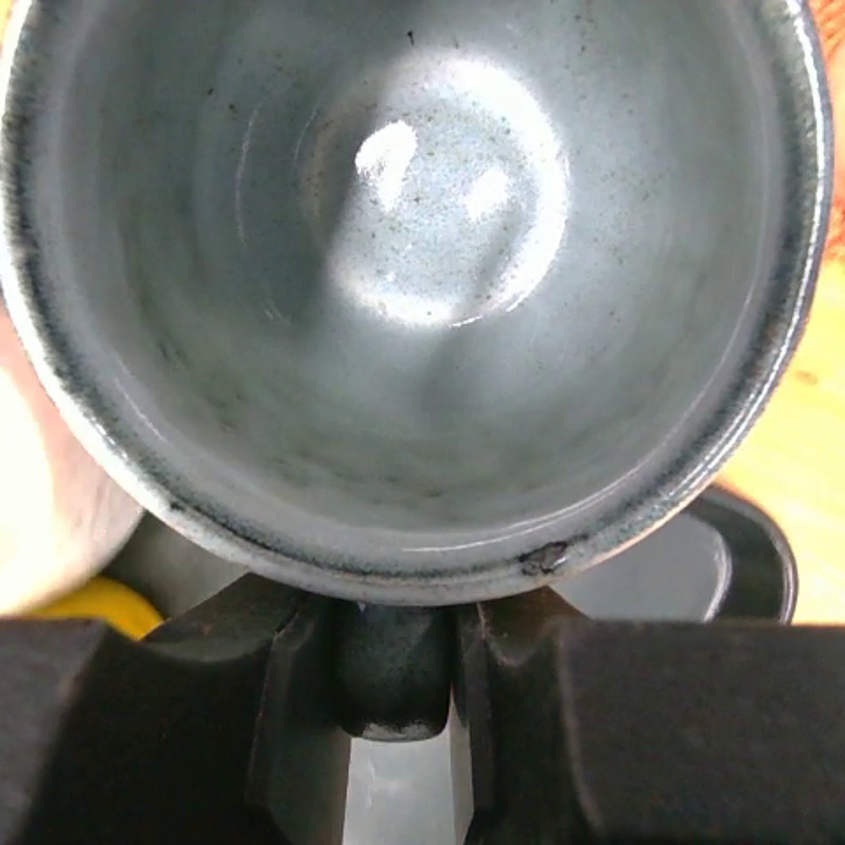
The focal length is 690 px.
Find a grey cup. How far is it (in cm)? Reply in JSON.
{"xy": [414, 294], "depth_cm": 12.5}
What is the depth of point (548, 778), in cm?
2.9
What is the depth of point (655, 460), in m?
0.08
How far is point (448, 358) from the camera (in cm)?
12.2
